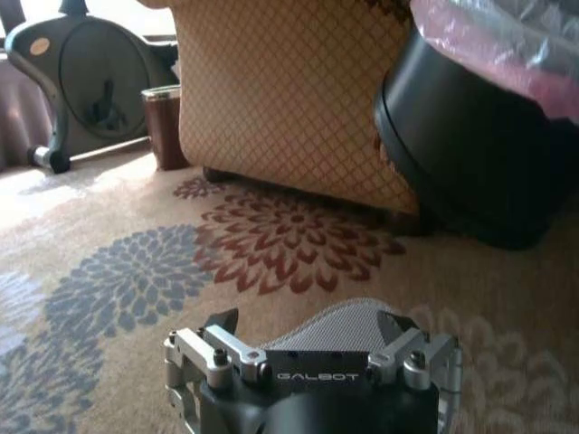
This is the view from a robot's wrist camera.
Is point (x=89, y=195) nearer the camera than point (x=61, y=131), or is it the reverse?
point (x=89, y=195)
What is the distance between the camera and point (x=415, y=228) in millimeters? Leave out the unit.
683
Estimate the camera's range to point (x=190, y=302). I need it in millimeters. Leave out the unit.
567
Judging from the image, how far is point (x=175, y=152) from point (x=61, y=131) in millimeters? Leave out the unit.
750
